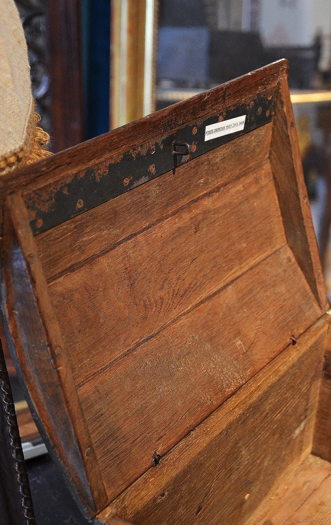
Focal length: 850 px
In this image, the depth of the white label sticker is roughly 43.2 in.
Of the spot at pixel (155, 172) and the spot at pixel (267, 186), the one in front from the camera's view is the spot at pixel (155, 172).
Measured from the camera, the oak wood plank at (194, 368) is 42.2 in away.
